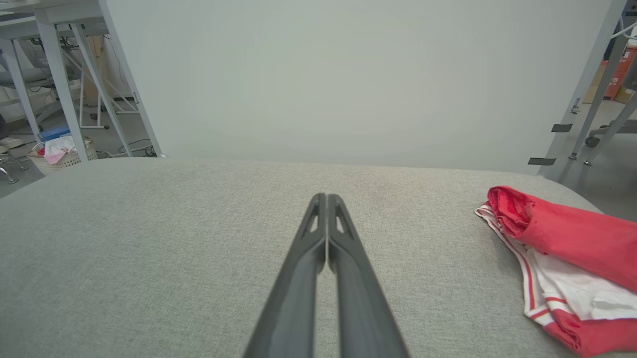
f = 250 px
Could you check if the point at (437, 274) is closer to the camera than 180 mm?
No
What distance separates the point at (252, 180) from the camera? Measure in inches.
16.8 in, roughly.
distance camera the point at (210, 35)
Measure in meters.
Around 0.627 m.
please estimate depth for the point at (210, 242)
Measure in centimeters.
Close to 29.8 cm.
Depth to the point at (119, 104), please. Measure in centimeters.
265.5 cm.
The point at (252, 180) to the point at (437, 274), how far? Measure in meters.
Estimated: 0.310 m.
